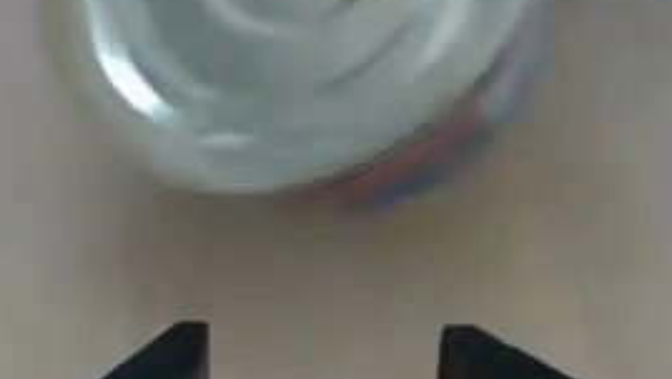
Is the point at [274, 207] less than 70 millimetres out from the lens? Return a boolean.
false
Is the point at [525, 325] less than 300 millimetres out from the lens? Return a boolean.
true
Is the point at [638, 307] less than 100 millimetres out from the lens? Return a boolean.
false
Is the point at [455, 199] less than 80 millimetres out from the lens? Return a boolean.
false
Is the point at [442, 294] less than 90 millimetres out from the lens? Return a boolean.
false
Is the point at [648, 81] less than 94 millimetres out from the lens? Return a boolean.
false
